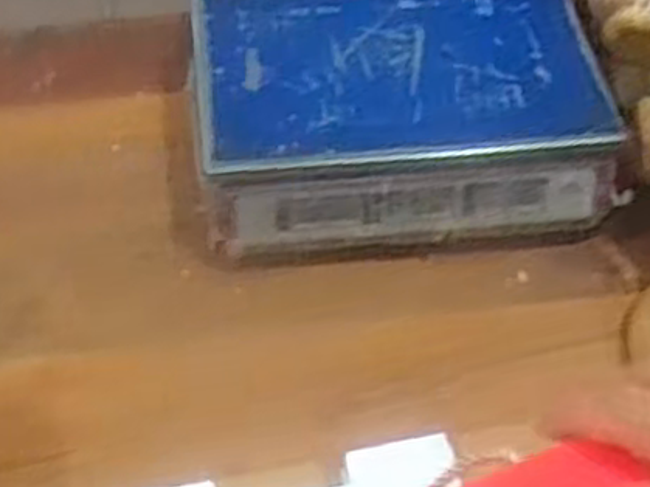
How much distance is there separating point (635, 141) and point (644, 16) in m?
0.110

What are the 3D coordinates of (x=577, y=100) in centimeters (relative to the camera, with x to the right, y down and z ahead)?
(20.4, -11.6, 89.6)

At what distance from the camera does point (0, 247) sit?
92.7 centimetres

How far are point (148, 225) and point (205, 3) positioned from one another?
210mm

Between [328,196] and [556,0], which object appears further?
[556,0]

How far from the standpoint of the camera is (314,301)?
0.889 meters

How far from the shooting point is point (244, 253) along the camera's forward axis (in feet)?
2.940

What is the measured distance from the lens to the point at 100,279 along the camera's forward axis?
89.8 cm

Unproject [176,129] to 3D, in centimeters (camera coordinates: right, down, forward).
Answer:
(-14.3, -10.9, 102.2)

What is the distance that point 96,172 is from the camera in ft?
3.228

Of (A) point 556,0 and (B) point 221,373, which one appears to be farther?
(A) point 556,0

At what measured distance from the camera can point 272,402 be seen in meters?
0.853

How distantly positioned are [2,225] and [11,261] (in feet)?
0.152

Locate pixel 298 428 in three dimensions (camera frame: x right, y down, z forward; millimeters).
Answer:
(-21, 143, 832)

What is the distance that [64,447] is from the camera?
818mm

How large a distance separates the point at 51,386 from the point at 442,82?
0.408 metres

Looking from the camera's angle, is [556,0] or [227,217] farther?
[556,0]

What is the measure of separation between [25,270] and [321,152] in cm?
27.5

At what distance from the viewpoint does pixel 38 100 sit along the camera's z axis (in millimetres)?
1053

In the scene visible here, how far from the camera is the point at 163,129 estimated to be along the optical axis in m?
1.022

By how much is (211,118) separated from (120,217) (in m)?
0.142
